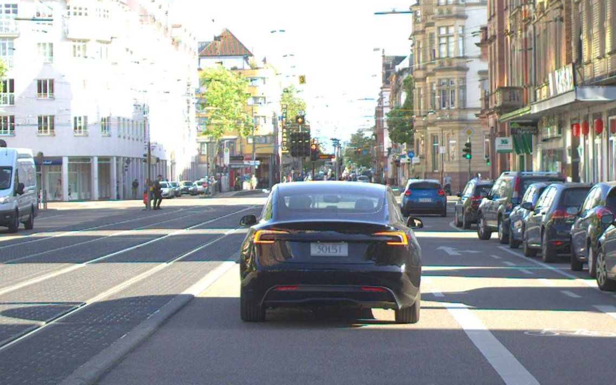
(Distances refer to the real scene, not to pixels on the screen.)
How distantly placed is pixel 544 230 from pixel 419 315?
710 inches

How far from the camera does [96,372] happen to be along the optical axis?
13.3 meters

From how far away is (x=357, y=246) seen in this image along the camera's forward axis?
1784 centimetres

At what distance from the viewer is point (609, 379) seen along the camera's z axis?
13792 mm

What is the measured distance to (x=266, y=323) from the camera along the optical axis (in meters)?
18.2

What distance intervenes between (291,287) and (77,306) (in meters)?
3.15

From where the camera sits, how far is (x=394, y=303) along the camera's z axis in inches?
704

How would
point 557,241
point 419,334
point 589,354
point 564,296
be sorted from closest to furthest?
1. point 589,354
2. point 419,334
3. point 564,296
4. point 557,241

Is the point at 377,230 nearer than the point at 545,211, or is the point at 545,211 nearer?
the point at 377,230

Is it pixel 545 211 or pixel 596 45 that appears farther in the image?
pixel 596 45

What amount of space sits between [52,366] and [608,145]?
47.0 m

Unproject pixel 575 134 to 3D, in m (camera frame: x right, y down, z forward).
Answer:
(9.56, -2.07, 66.24)

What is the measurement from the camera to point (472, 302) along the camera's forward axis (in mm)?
21713

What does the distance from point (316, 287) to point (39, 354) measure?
3.67 meters

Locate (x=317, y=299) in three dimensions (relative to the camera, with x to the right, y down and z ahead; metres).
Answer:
(0.09, 1.01, 17.79)

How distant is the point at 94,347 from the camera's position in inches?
588

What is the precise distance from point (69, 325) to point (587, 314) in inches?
238

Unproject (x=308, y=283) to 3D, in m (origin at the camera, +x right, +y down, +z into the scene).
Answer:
(0.01, 0.87, 17.81)

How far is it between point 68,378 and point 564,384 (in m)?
3.56

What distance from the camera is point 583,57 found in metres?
64.9

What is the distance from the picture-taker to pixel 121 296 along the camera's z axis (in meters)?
21.7

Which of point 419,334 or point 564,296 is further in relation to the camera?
point 564,296

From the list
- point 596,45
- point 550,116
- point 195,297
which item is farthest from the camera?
point 550,116
